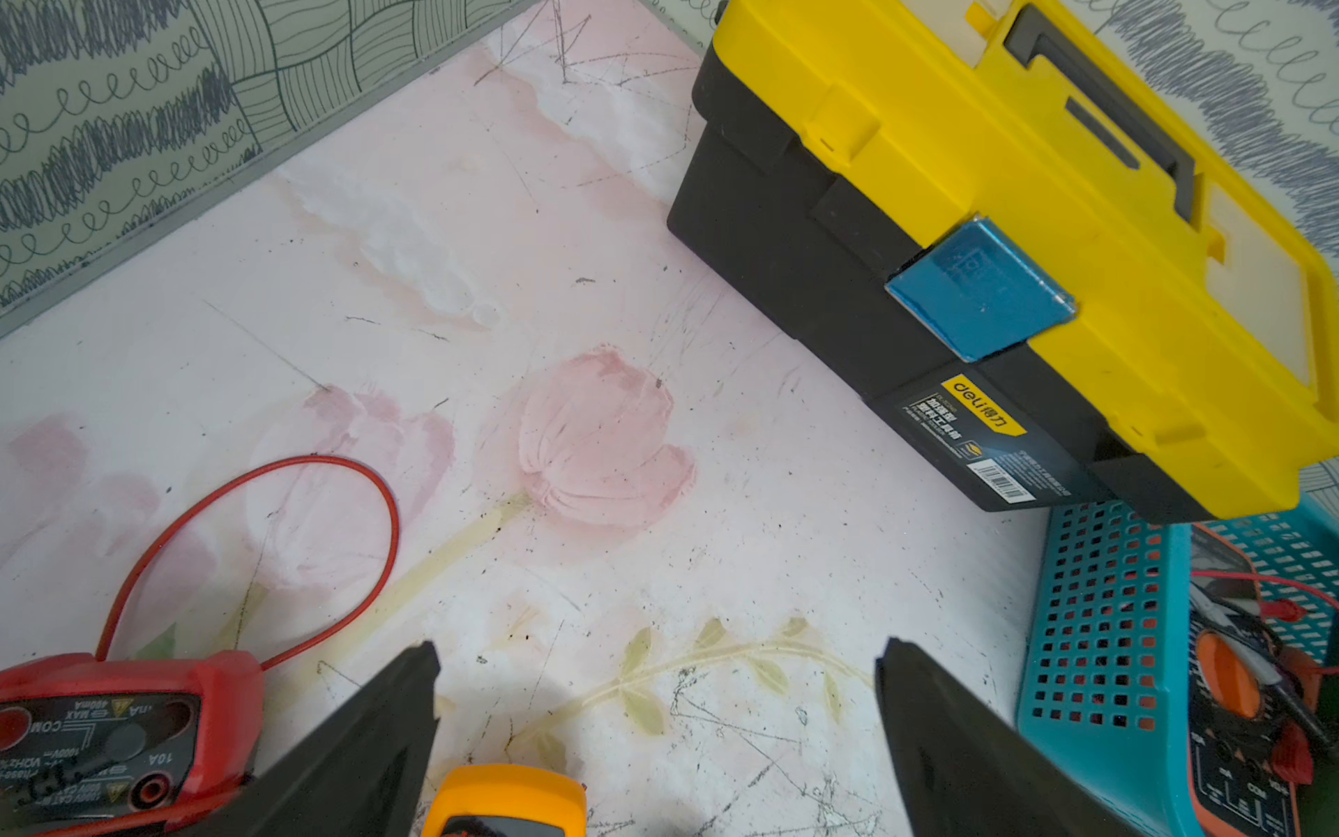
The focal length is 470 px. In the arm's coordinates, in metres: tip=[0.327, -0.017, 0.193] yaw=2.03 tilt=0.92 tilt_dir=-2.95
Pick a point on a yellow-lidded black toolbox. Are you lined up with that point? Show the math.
Yellow-lidded black toolbox: at (936, 149)
Going straight down, the gripper lands at: (554, 641)
Error right in the image ≈ 0.133 m
Error up in the image ≈ 0.191 m
Image right, in the arm's axes = (cos(yaw), sin(yaw)) = (cos(2.03), sin(2.03)) = (-0.443, 0.896)
Image up, in the arm's axes = (-sin(yaw), cos(yaw)) = (-0.896, -0.443)
Move = error right · image right + error up · image up = 0.133 · (-0.443, 0.896) + 0.191 · (-0.896, -0.443) = (-0.230, 0.035) m
Target = tip + move = (0.327, -0.017) + (-0.230, 0.035) = (0.097, 0.018) m
Distance to move = √((-0.230)² + 0.035²) = 0.233 m
Lined up (within 0.02 m)? 0.233 ≥ 0.02, so no
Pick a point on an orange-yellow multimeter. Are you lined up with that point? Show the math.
Orange-yellow multimeter: at (495, 800)
Going straight down, the gripper lands at: (554, 641)
Error right in the image ≈ -0.023 m
Error up in the image ≈ -0.052 m
Image right, in the arm's axes = (cos(yaw), sin(yaw)) = (cos(2.03), sin(2.03)) = (-0.443, 0.896)
Image up, in the arm's axes = (-sin(yaw), cos(yaw)) = (-0.896, -0.443)
Move = error right · image right + error up · image up = -0.023 · (-0.443, 0.896) + (-0.052) · (-0.896, -0.443) = (0.057, 0.002) m
Target = tip + move = (0.327, -0.017) + (0.057, 0.002) = (0.384, -0.015) m
Distance to move = √(0.057² + 0.002²) = 0.057 m
Lined up (within 0.02 m)? 0.057 ≥ 0.02, so no
